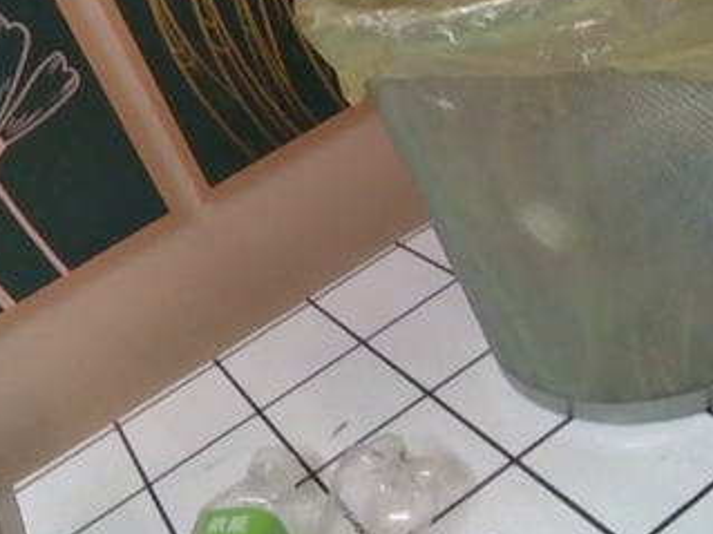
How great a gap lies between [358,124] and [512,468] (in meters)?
0.429

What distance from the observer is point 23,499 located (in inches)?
27.77

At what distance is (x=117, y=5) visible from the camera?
2.395 ft

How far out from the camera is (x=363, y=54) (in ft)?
1.431

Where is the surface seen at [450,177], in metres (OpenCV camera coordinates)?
(0.051, -0.049, 0.483)

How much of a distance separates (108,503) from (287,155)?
1.177ft

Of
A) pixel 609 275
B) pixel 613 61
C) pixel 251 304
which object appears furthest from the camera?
pixel 251 304

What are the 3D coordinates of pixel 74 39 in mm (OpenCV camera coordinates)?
(-234, -189, 721)

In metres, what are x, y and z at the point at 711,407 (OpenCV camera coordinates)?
(0.207, 0.082, 0.521)

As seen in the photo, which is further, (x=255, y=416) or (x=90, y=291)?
(x=90, y=291)

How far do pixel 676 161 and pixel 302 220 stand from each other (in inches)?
18.77

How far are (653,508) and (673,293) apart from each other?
116 millimetres

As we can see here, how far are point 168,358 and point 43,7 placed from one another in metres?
0.334

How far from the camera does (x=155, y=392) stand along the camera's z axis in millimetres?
770

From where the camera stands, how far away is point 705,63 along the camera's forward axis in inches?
15.60

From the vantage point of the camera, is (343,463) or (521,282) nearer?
(521,282)

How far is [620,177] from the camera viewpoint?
0.439 m

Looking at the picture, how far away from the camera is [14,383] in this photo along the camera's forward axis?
77.3 cm

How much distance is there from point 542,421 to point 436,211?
15.5 cm

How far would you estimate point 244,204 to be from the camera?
83.3cm

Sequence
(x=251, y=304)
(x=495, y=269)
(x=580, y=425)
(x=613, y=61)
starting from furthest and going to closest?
(x=251, y=304), (x=580, y=425), (x=495, y=269), (x=613, y=61)

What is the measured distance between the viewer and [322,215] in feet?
2.865
